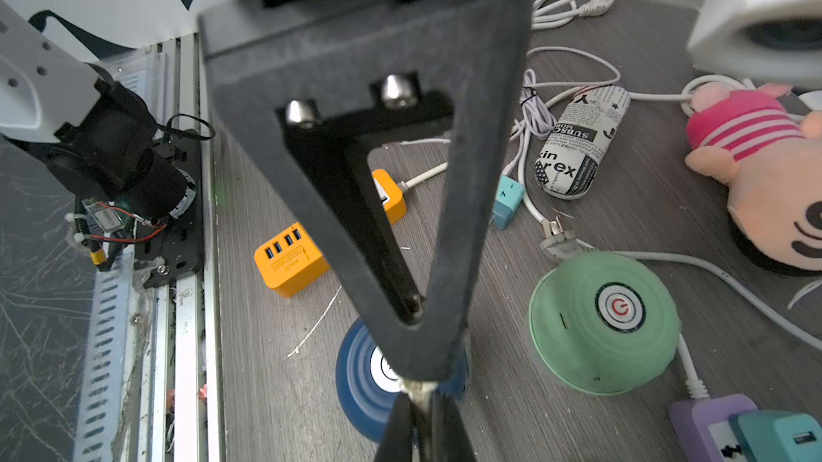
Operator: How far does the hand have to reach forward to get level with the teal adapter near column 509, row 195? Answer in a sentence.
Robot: Depth-wise, along the approach, the teal adapter near column 509, row 195 lies in front of the fingers by 9.9 in.
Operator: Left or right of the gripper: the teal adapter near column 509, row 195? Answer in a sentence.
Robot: Compared with the jaws, the teal adapter near column 509, row 195 is off to the right.
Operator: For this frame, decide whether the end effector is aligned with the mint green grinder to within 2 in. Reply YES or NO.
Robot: NO
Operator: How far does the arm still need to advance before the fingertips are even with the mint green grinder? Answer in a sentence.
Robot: Along where the gripper points, the separation between its tips and the mint green grinder is 3.9 in.
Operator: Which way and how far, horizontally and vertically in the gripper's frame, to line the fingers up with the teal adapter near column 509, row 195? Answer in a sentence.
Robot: To center the teal adapter near column 509, row 195 on the tool axis, the gripper moves 3.0 in to the right and 1.7 in down.
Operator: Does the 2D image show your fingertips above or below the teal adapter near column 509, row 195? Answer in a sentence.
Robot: The fingertips appear below the teal adapter near column 509, row 195 in the 2D image.
